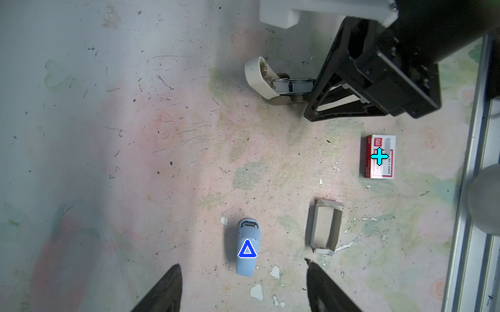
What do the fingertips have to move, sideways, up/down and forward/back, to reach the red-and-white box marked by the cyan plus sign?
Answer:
right 17.2 cm, then up 0.3 cm, then forward 13.9 cm
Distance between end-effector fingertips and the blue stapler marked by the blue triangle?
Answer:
11.3 cm
